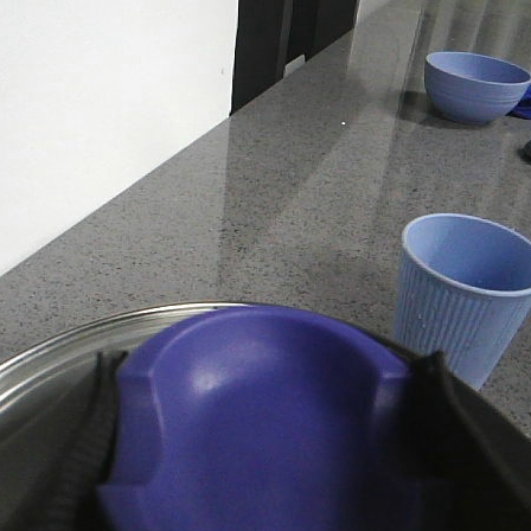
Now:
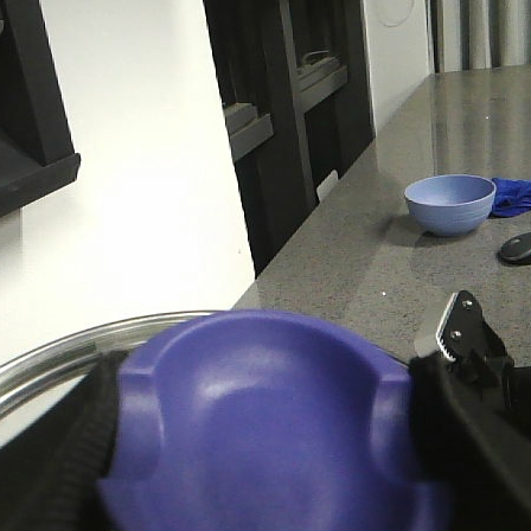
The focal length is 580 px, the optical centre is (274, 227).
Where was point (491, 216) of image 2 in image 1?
[511, 112]
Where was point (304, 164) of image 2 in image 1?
[282, 27]
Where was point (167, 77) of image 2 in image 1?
out of view
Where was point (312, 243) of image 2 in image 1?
[301, 95]
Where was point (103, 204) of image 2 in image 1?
out of view
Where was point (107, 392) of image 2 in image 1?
on the gripper
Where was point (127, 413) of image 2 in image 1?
moved
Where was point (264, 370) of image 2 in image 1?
moved
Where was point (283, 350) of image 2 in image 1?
moved
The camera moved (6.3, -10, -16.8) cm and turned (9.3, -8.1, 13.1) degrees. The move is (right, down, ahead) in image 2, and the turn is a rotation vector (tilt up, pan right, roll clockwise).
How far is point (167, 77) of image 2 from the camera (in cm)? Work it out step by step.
Same point in image 1: out of view, so can't triangulate
Estimated depth ≈ 70.6 cm
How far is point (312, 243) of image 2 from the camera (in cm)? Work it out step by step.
Same point in image 1: (301, 95)
Lens distortion: small
Without the rotation = (301, 95) rotated by (-9.3, 8.1, -13.1) degrees = (362, 178)
Shift in y = 178 - 243 = -65 px
Pixels from centre = 178 - 227 = -49 px
Depth = (focal length × move down - pixels from centre × move ahead) / shift = (580 × (-10) - (-49) × (-16.8)) / (-65) = (-5800 - 823.2) / (-65) = -6623.2 / (-65) = 101.9 cm
